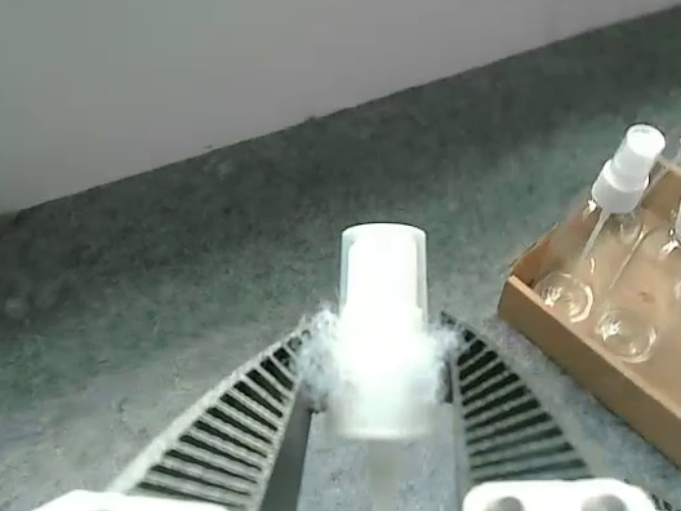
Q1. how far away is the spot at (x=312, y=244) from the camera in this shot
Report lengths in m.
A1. The camera is 0.415 meters from the spot at (x=312, y=244).

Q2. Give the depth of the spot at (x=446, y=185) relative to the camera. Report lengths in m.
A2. Approximately 0.442 meters.

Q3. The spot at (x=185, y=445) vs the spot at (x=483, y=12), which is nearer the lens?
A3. Going with the spot at (x=185, y=445).

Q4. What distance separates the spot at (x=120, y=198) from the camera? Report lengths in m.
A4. Estimated at 0.447 meters.

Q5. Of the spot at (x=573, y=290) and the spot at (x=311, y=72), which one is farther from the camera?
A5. the spot at (x=311, y=72)

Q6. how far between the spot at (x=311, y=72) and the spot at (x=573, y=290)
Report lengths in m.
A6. Close to 0.251 meters.

